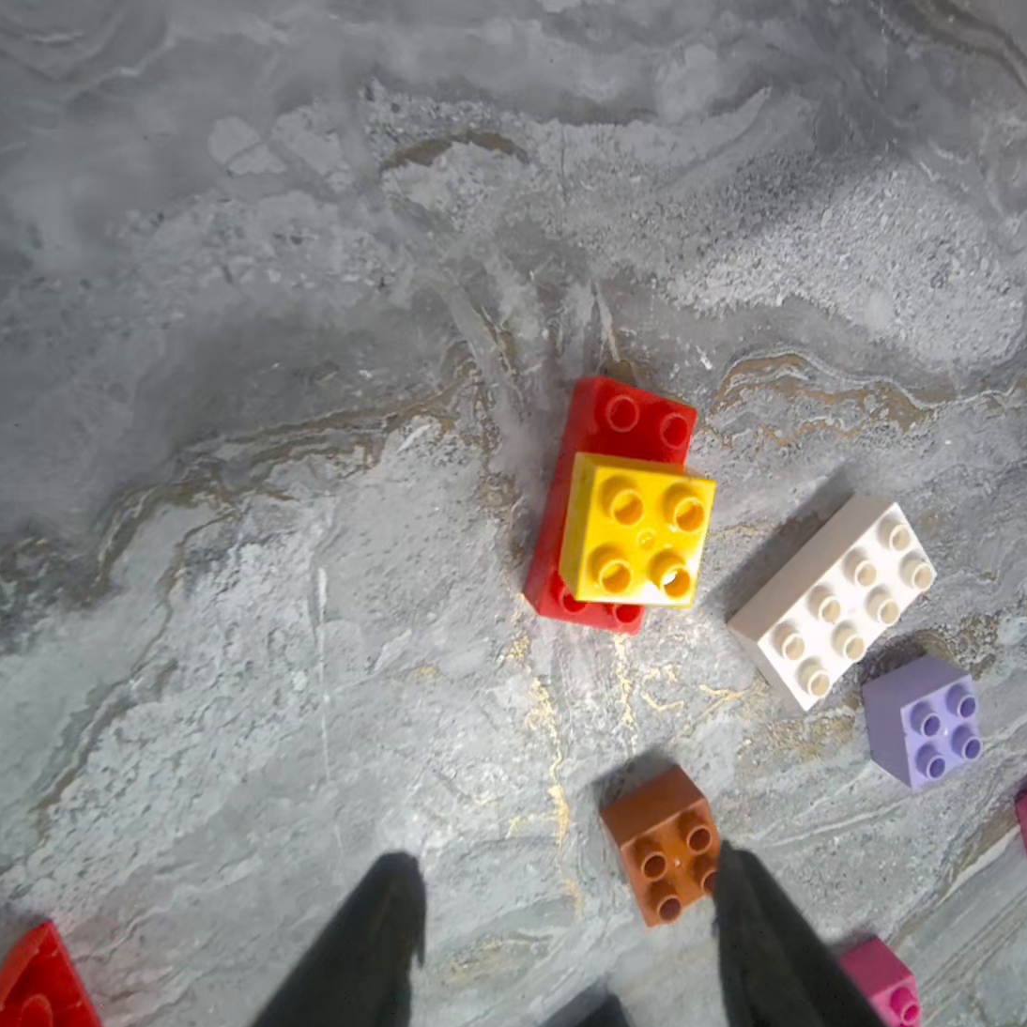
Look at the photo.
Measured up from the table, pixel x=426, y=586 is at 0.0 inches.
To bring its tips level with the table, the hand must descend 3.9 inches.
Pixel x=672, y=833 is 0.7 inches above the table.
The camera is 7.1 inches above the table.
